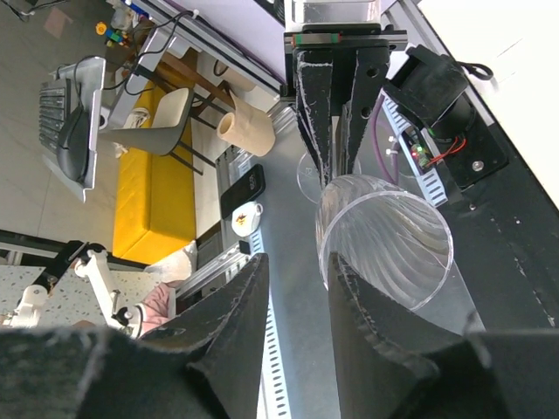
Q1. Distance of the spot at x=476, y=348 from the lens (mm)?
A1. about 31 mm

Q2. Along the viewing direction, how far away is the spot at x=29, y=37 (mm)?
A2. about 2934 mm

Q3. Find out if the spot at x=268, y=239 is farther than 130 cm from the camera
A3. no

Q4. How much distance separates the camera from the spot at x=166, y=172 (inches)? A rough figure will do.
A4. about 103 in

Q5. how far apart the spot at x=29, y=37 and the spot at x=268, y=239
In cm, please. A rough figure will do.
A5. about 316 cm

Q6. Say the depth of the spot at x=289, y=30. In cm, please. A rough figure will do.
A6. about 25 cm

